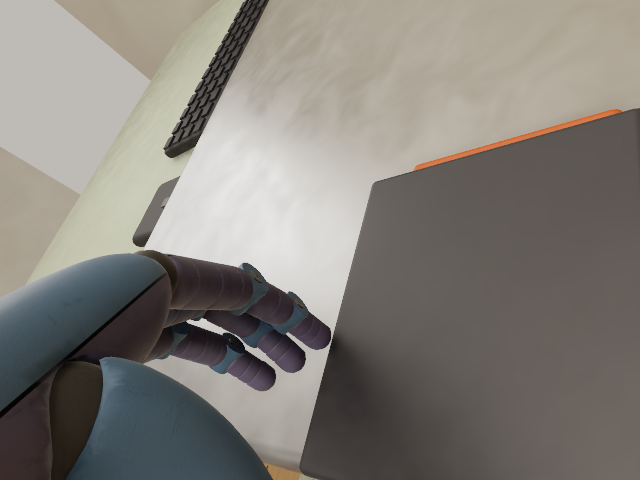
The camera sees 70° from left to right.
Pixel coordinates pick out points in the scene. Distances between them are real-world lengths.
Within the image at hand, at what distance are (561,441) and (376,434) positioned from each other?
6.8 centimetres

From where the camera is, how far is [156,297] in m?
0.112

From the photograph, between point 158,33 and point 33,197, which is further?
point 33,197

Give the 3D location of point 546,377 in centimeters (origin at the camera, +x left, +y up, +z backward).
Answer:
(-7.5, -4.5, -15.0)

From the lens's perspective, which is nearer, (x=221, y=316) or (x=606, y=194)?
(x=606, y=194)

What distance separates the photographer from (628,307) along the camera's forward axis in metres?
0.145

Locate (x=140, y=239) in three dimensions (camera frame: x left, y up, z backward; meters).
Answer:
(0.362, 0.001, -0.921)

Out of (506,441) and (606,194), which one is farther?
(606,194)

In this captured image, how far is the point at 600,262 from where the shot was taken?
15.8cm

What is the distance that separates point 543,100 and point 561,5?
0.079 metres

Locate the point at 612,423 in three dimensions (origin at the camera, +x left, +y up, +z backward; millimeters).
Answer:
(-85, -53, -132)

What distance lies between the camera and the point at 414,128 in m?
0.314

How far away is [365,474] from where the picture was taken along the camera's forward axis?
175 millimetres

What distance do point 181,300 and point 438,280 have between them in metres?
0.112

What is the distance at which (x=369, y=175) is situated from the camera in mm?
320

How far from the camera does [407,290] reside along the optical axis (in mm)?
208

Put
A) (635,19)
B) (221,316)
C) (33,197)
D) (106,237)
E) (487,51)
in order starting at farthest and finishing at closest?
(33,197)
(106,237)
(487,51)
(635,19)
(221,316)

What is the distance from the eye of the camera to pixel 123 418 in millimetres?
76

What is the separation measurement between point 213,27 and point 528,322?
1781 millimetres

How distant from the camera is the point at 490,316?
175mm

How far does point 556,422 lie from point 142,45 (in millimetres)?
2585

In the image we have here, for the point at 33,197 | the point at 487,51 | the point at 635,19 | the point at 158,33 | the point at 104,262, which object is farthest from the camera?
the point at 33,197

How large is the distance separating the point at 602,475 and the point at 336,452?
3.82 inches
